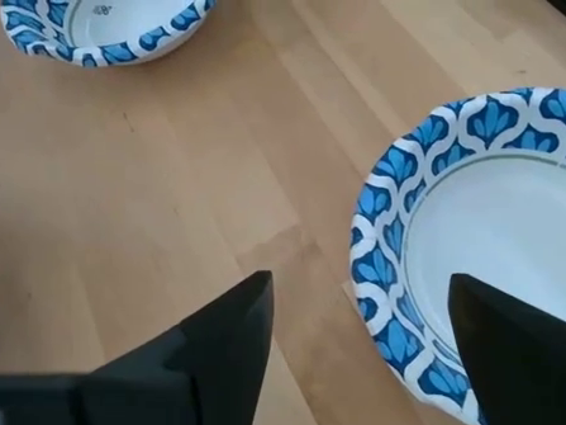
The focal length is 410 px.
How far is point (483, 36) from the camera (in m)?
0.30
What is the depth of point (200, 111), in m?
0.30
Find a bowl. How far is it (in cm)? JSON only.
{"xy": [106, 32], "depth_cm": 34.8}
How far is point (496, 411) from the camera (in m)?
0.08
